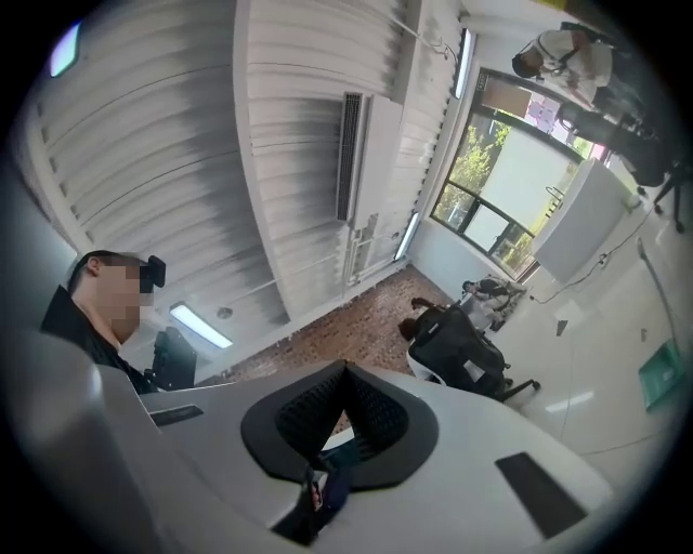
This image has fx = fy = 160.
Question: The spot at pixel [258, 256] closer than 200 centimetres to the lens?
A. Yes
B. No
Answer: B

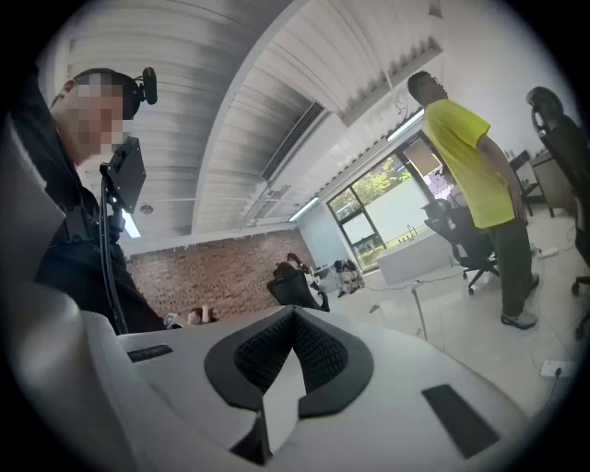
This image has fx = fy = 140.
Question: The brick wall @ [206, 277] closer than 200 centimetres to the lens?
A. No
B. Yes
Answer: A

